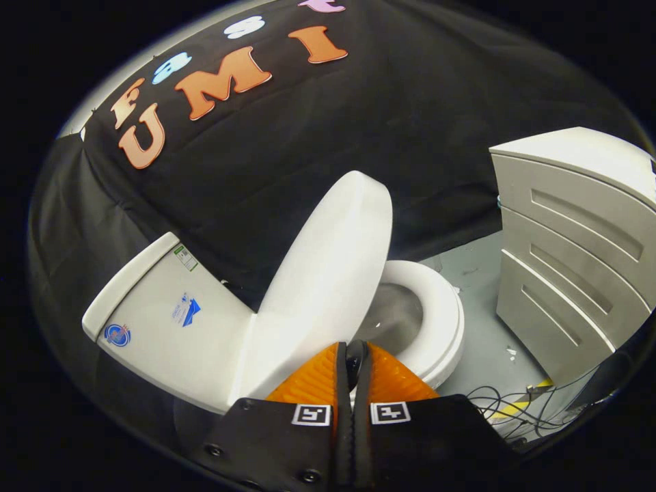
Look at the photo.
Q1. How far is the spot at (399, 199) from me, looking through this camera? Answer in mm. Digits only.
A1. 964

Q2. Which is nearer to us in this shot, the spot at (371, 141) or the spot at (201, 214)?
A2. spot at (371, 141)

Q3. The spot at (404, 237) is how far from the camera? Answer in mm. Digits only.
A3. 1065

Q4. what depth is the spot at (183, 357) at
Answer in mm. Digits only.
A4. 314

